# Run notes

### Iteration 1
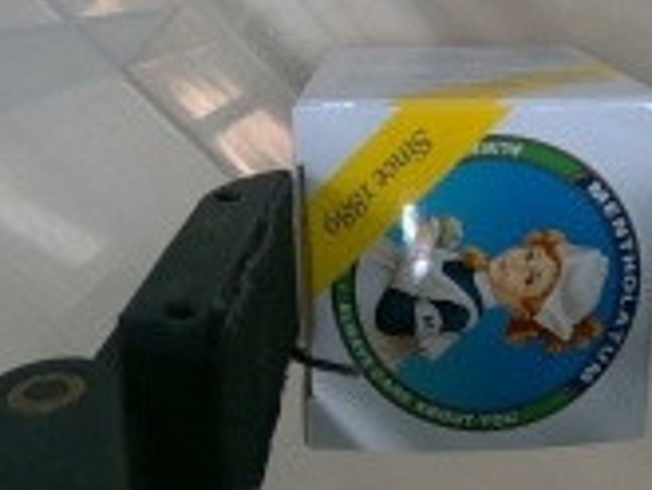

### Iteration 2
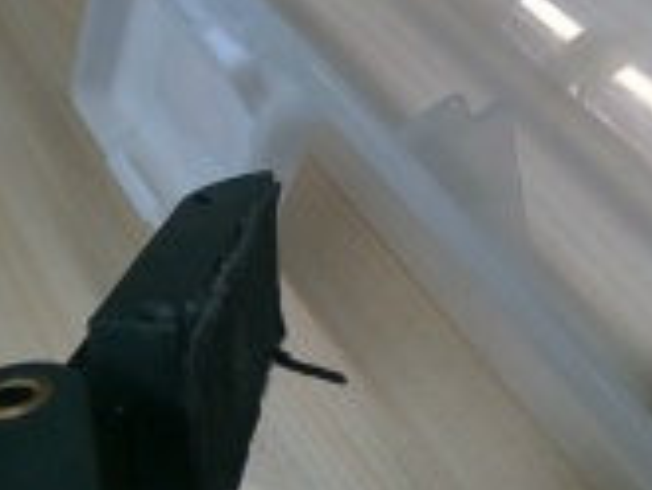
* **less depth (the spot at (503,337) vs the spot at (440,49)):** The spot at (503,337)
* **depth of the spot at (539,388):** 199mm
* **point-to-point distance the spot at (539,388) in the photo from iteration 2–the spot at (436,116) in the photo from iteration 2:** 81mm
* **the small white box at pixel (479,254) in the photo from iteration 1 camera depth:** 87mm
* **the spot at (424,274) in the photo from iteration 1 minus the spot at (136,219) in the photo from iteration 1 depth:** -89mm
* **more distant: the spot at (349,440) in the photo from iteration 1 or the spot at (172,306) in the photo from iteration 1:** The spot at (349,440) in the photo from iteration 1
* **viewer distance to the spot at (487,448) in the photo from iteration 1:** 92mm
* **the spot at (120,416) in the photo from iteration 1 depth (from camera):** 67mm
